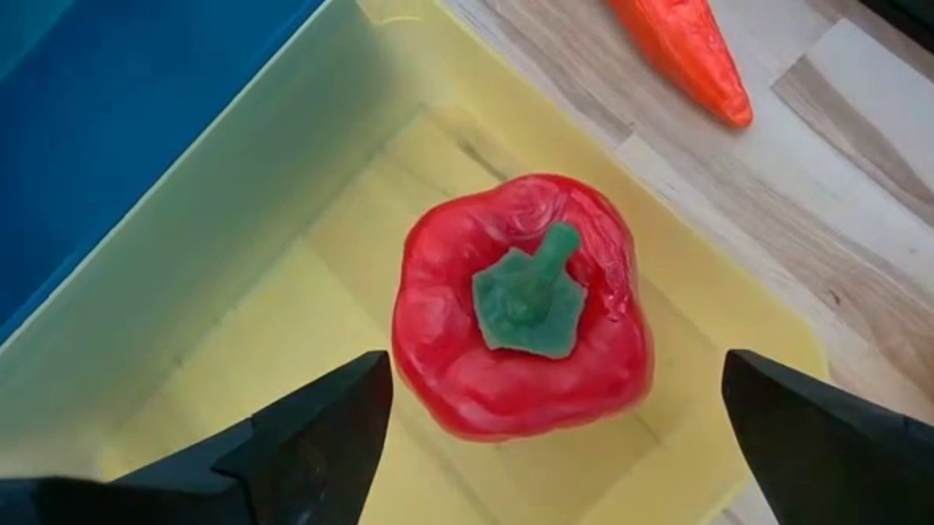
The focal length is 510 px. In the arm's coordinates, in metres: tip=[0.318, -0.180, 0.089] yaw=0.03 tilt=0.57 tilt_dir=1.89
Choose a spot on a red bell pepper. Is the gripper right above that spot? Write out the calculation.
Red bell pepper: at (525, 309)
Where the gripper would land: (562, 375)
Error right in the image ≈ -0.008 m
Error up in the image ≈ 0.015 m
Image right, in the arm's axes = (cos(yaw), sin(yaw)) = (cos(0.03), sin(0.03)) = (1.000, 0.030)
Image up, in the arm's axes = (-sin(yaw), cos(yaw)) = (-0.030, 1.000)
Move = error right × image right + error up × image up = -0.008 × (1.000, 0.030) + 0.015 × (-0.030, 1.000) = (-0.008, 0.015) m
Goal = tip + move = (0.318, -0.180) + (-0.008, 0.015) = (0.310, -0.165) m
Length of the move = √((-0.008)² + 0.015²) = 0.017 m
Lined up (within 0.02 m)? 0.017 < 0.02, so yes
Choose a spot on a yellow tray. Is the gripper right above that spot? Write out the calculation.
Yellow tray: at (252, 380)
Where the gripper would land: (562, 375)
Error right in the image ≈ -0.141 m
Error up in the image ≈ -0.002 m
Image right, in the arm's axes = (cos(yaw), sin(yaw)) = (cos(0.03), sin(0.03)) = (1.000, 0.030)
Image up, in the arm's axes = (-sin(yaw), cos(yaw)) = (-0.030, 1.000)
Move = error right × image right + error up × image up = -0.141 × (1.000, 0.030) + (-0.002) × (-0.030, 1.000) = (-0.141, -0.006) m
Goal = tip + move = (0.318, -0.180) + (-0.141, -0.006) = (0.177, -0.186) m
Length of the move = √((-0.141)² + (-0.006)²) = 0.141 m
Lined up (within 0.02 m)? 0.141 ≥ 0.02, so no
